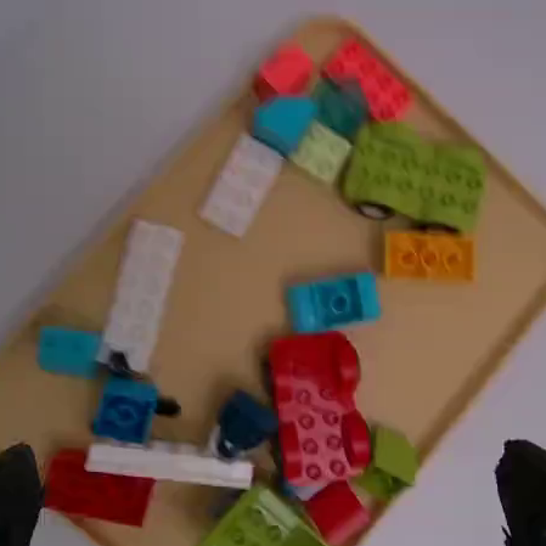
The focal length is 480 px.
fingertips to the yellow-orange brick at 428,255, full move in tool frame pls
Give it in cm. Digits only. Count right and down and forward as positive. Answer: (10.8, 4.5, 23.3)
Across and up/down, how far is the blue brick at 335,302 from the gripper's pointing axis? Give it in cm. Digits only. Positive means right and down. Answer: (4.3, 7.0)
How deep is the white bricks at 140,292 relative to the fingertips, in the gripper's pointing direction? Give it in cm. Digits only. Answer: 21.4
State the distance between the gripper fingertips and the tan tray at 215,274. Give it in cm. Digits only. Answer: 23.9
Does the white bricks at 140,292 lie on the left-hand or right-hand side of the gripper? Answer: left
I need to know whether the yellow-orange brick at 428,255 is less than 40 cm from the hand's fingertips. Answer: Yes.
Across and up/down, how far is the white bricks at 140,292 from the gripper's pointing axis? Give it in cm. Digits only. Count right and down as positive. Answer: (-8.6, 6.3)
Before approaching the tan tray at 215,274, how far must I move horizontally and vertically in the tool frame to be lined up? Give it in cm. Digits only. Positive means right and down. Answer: (-3.7, 5.7)
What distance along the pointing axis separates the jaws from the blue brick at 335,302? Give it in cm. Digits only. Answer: 21.3
